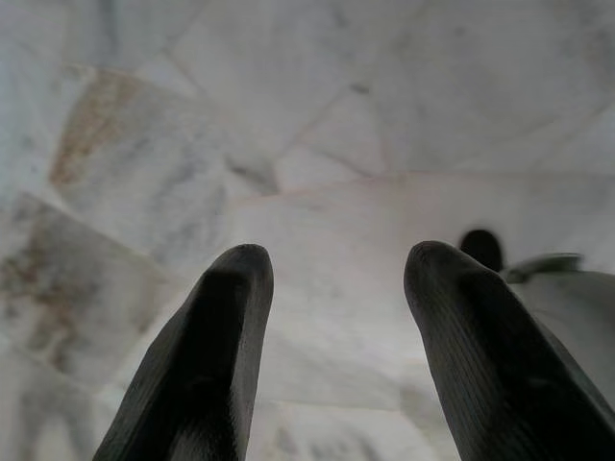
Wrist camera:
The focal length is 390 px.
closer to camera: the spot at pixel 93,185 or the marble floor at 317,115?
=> the marble floor at 317,115
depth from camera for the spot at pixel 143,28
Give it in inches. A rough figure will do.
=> 32 in
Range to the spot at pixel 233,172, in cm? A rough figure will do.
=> 74 cm
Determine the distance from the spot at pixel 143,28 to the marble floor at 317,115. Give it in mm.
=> 441 mm
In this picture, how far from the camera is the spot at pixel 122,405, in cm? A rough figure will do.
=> 6 cm
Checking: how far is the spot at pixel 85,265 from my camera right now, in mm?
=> 853 mm
